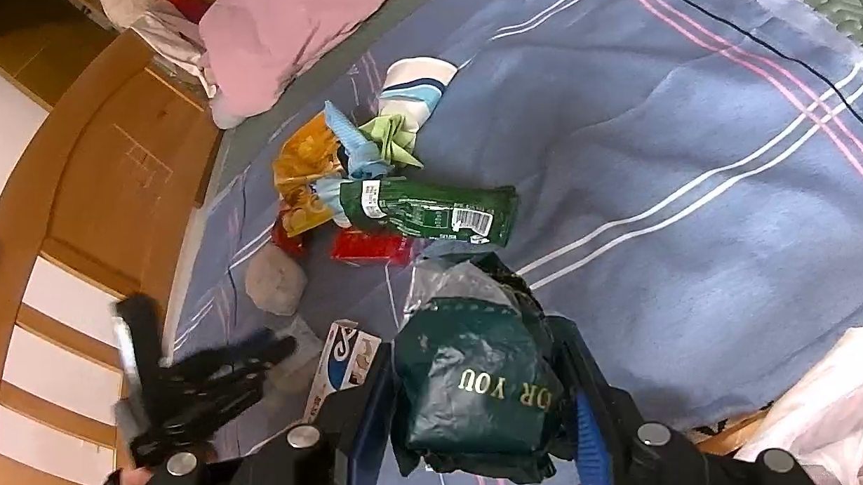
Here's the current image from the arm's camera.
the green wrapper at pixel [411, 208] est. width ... 4.2 centimeters.
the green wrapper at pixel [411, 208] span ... 14.4 centimeters.
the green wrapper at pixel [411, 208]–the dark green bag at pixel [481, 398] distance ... 25.2 centimeters.
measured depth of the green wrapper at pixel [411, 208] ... 33.3 centimeters.
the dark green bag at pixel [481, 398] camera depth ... 9.5 centimeters.
